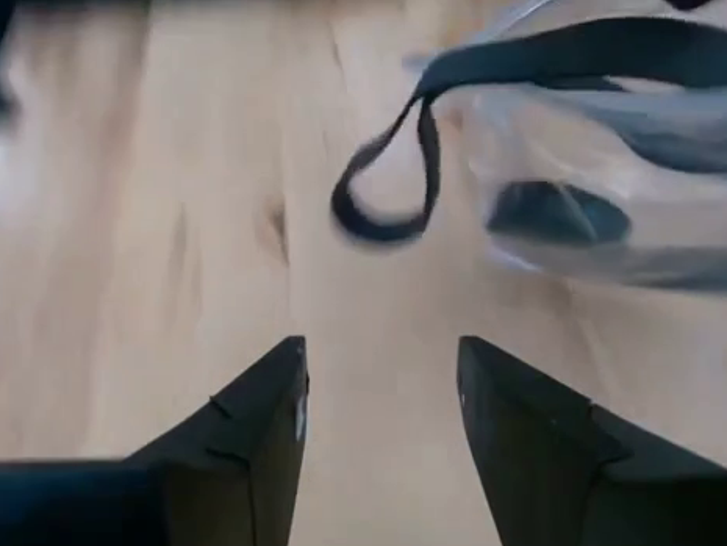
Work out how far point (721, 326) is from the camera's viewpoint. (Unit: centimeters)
~21.7 centimeters.

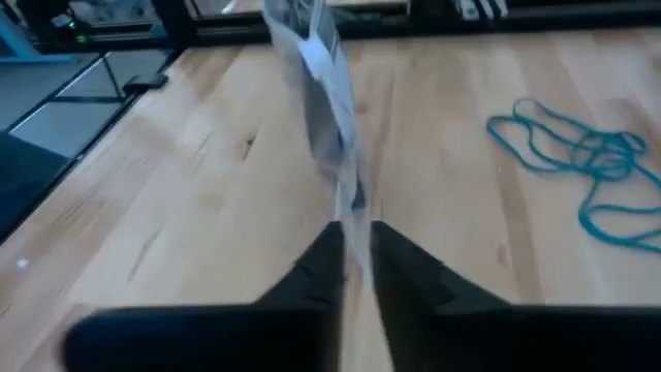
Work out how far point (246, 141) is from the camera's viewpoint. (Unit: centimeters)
~33.5 centimeters.

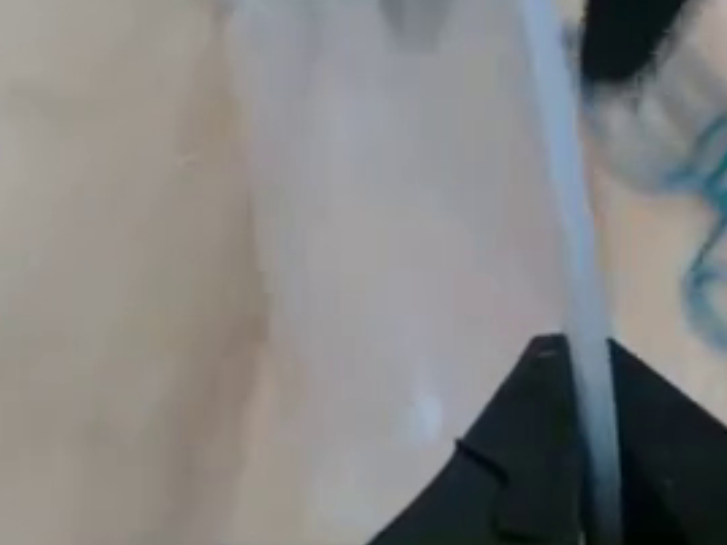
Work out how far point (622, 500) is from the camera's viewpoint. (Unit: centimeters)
~8.0 centimeters.

